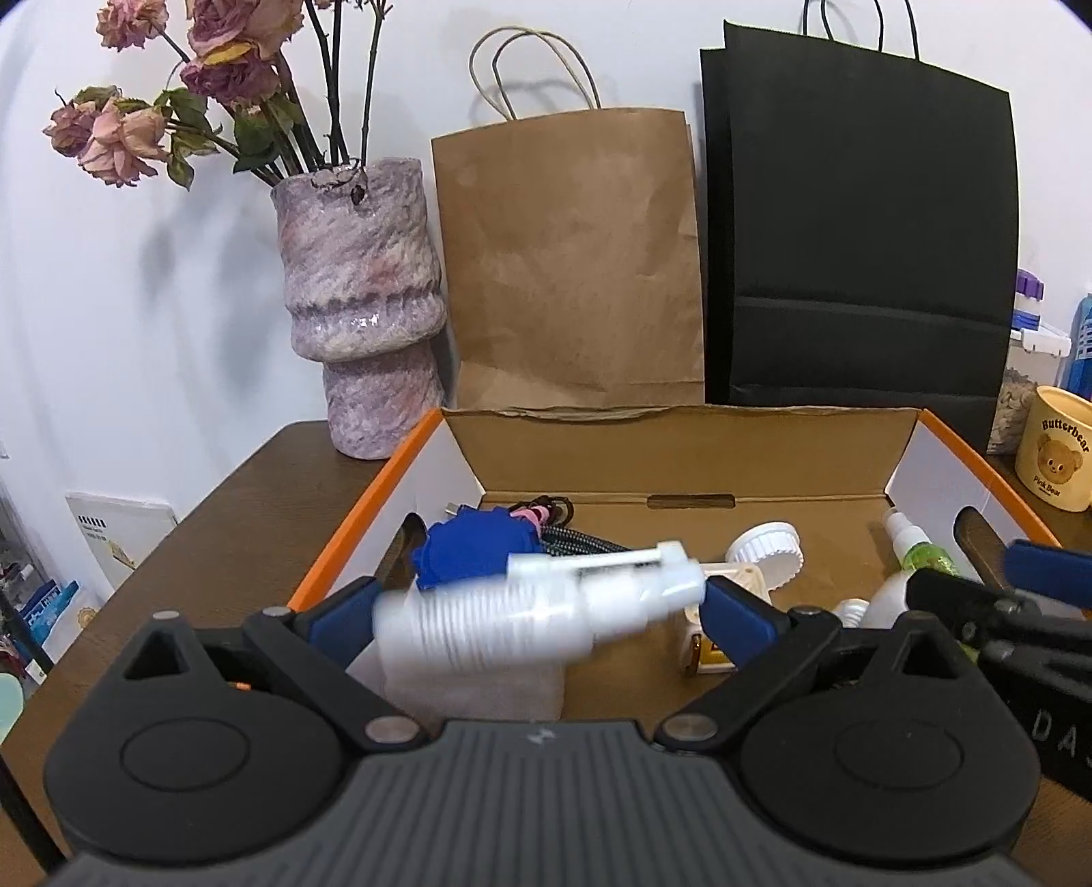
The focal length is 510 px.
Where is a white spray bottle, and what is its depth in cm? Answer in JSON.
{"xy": [547, 601], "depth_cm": 12.8}
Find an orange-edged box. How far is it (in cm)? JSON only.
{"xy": [355, 519], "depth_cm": 21.2}
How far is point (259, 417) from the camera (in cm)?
55.7
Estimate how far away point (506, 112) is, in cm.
37.0
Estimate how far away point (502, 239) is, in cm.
37.5
